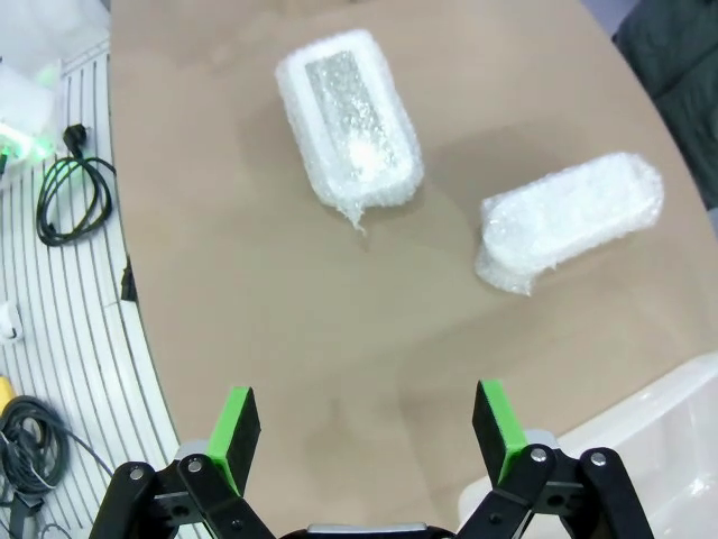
(1) I need to know if the point at <407, 307> is closer than 10 centimeters to the camera.
Solution: no
(2) please estimate depth for the point at <180, 112>
(in centimetres) Just the number.
Solution: 37.8
(3) How much distance separates the camera from the point at <277, 366>? (in centimetres) Just the number.
Solution: 33.3
(4) How far off is the point at <229, 385> from whoever took this picture? (in centimetres) Just the number.
Solution: 33.1
